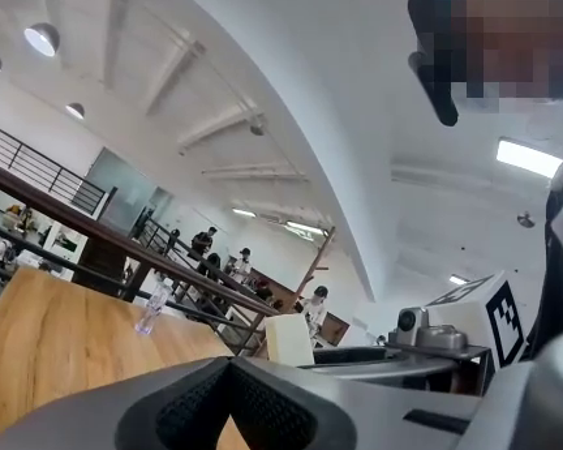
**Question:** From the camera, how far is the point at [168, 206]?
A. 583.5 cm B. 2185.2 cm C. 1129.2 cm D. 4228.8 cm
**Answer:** A

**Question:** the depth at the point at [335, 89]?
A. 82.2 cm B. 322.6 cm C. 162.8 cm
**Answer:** C

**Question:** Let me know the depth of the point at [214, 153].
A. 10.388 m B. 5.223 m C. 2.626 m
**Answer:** B

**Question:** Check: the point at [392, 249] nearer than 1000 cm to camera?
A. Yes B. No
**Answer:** A

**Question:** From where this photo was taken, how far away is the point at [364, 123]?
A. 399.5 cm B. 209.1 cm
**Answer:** B

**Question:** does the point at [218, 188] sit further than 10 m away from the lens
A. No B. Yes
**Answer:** A

